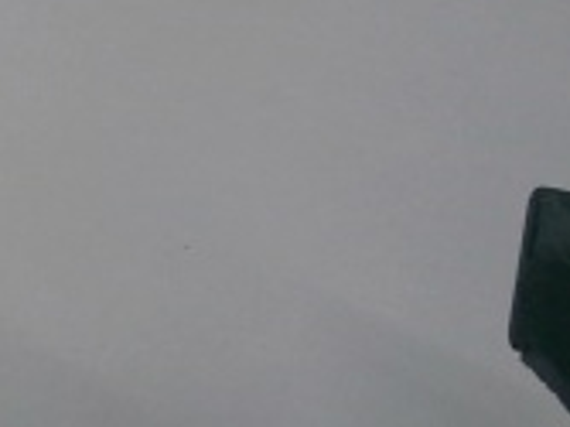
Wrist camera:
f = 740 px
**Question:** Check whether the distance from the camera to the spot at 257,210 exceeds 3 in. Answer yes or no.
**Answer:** yes

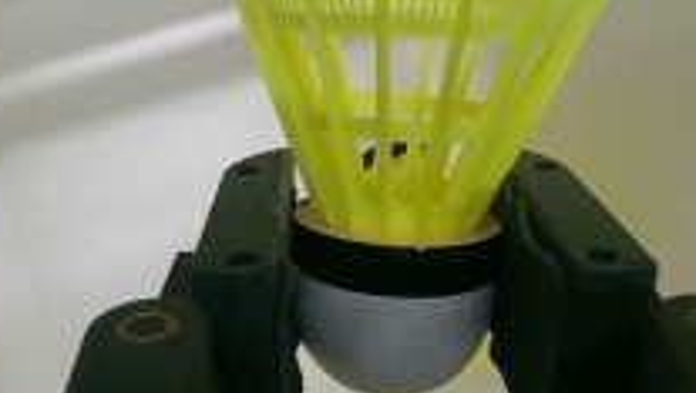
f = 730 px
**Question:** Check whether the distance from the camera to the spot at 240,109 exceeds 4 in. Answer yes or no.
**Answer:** yes

